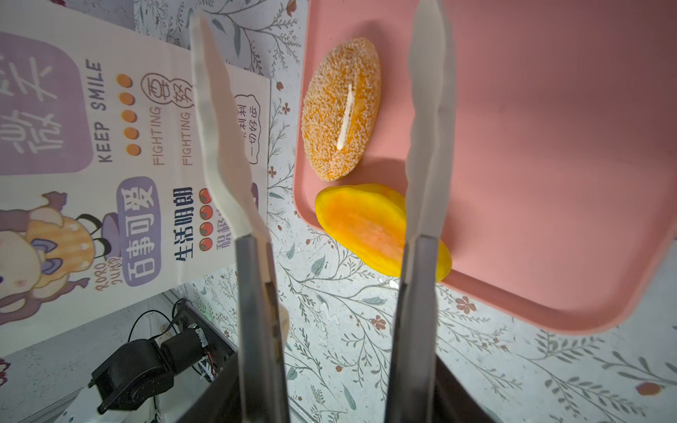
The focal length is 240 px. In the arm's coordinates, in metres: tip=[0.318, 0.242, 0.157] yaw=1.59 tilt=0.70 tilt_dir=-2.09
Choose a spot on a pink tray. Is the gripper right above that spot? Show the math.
Pink tray: at (560, 226)
Spot straight below the gripper: (426, 249)
Offset right in the picture ≈ 0.084 m
Offset up in the picture ≈ 0.029 m
Picture right, in the arm's axes = (cos(yaw), sin(yaw)) = (cos(1.59), sin(1.59)) = (-0.019, 1.000)
Picture up, in the arm's axes = (-sin(yaw), cos(yaw)) = (-1.000, -0.019)
Move = offset right · picture right + offset up · picture up = 0.084 · (-0.019, 1.000) + 0.029 · (-1.000, -0.019) = (-0.031, 0.083) m
Target = tip + move = (0.318, 0.242) + (-0.031, 0.083) = (0.287, 0.325) m
Distance to move = √((-0.031)² + 0.083²) = 0.089 m
Lined up (within 0.02 m)? 0.089 ≥ 0.02, so no
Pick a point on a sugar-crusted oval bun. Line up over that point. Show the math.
Sugar-crusted oval bun: at (342, 100)
Spot straight below the gripper: (426, 249)
Offset right in the picture ≈ -0.055 m
Offset up in the picture ≈ 0.113 m
Picture right, in the arm's axes = (cos(yaw), sin(yaw)) = (cos(1.59), sin(1.59)) = (-0.019, 1.000)
Picture up, in the arm's axes = (-sin(yaw), cos(yaw)) = (-1.000, -0.019)
Move = offset right · picture right + offset up · picture up = -0.055 · (-0.019, 1.000) + 0.113 · (-1.000, -0.019) = (-0.112, -0.057) m
Target = tip + move = (0.318, 0.242) + (-0.112, -0.057) = (0.206, 0.185) m
Distance to move = √((-0.112)² + (-0.057)²) = 0.126 m
Lined up before moving (within 0.02 m)? 0.126 ≥ 0.02, so no
